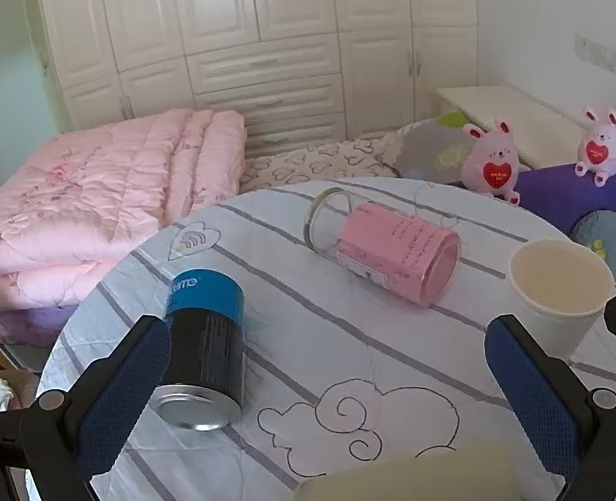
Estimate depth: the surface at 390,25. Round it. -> 5 ft.
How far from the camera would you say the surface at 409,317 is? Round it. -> 1 ft.
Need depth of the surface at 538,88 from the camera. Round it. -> 4 ft.
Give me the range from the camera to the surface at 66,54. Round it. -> 5 ft.
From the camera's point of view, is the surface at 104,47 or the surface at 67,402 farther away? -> The surface at 104,47.
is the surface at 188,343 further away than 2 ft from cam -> No.
